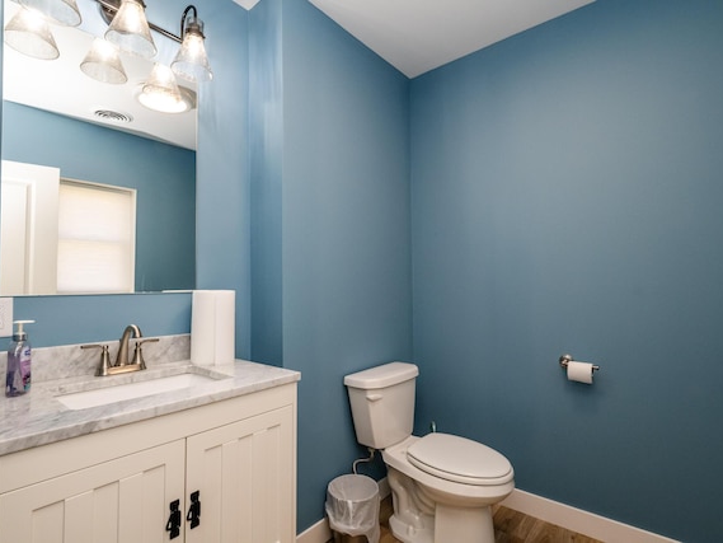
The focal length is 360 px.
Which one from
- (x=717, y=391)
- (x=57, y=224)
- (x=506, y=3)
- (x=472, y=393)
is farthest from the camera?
(x=472, y=393)

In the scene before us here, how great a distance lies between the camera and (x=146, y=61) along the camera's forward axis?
57.4 inches

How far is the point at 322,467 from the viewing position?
1.71m

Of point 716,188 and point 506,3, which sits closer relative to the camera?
point 716,188

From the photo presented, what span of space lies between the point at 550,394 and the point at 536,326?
1.15 ft

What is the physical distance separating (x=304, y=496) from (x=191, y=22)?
2084 mm

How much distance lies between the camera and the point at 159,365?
1426 mm

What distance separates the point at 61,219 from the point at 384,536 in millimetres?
1898

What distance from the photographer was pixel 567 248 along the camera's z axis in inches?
71.8

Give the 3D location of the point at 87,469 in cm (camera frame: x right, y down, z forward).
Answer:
(-63, 45, 83)

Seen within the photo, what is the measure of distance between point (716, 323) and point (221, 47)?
2456 mm

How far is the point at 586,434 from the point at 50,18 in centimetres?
265

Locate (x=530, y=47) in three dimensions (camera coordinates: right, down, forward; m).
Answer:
(0.92, -1.21, 1.95)

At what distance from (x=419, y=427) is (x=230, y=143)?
199 centimetres

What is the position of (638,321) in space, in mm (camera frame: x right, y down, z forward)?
(1258, 225, 1632)

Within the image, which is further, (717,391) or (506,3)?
(506,3)

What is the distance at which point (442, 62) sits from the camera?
2.26 metres

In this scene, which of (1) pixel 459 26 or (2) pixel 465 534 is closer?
(2) pixel 465 534

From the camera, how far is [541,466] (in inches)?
73.6

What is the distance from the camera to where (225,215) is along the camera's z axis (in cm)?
168

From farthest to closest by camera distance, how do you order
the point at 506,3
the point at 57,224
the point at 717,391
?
1. the point at 506,3
2. the point at 717,391
3. the point at 57,224

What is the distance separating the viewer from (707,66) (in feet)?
4.95

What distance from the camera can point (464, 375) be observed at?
7.06 ft
